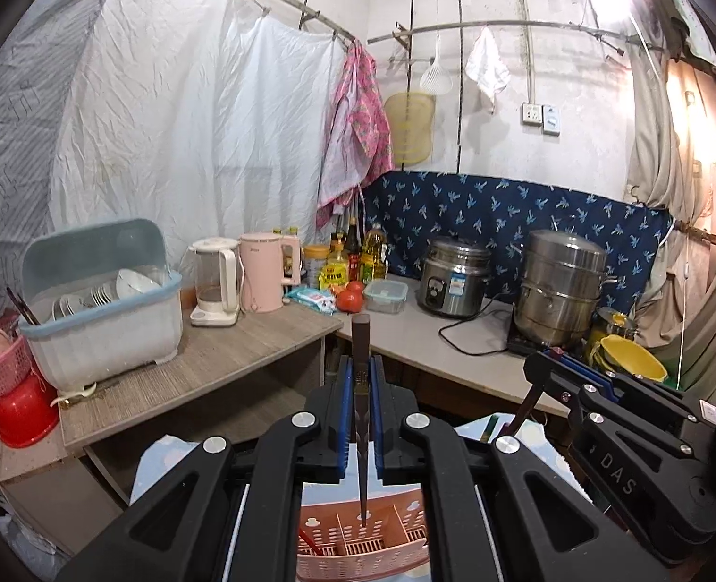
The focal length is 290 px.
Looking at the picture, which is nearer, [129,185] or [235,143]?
[129,185]

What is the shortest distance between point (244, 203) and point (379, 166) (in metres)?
0.681

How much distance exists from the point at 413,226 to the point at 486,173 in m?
0.425

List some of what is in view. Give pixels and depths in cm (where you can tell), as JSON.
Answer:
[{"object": "L-shaped counter", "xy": [210, 359], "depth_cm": 60.3}, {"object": "steel steamer", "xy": [564, 288], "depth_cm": 65.4}, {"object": "rice cooker", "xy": [453, 279], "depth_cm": 94.1}, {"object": "pink slotted utensil holder", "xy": [332, 548]}, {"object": "lidded dish box", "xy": [106, 321]}, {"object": "dark chopstick", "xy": [361, 340]}]

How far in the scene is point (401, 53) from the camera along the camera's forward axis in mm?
1145

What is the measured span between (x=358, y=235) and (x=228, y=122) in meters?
0.689

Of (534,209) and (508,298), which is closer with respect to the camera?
(534,209)

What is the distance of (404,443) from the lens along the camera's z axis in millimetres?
71

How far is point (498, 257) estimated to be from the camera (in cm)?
111.9

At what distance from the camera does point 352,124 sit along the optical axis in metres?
1.168

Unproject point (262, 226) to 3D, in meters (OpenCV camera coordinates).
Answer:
(-0.358, -0.239, 1.031)

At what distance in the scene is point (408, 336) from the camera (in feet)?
2.851

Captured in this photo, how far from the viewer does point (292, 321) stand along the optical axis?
2.763ft

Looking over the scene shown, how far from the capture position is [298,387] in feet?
3.372

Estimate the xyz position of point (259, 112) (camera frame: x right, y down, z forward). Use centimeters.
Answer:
(-35.7, -64.1, 85.9)

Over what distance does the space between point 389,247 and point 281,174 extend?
65.7 centimetres

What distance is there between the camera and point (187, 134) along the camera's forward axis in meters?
0.639
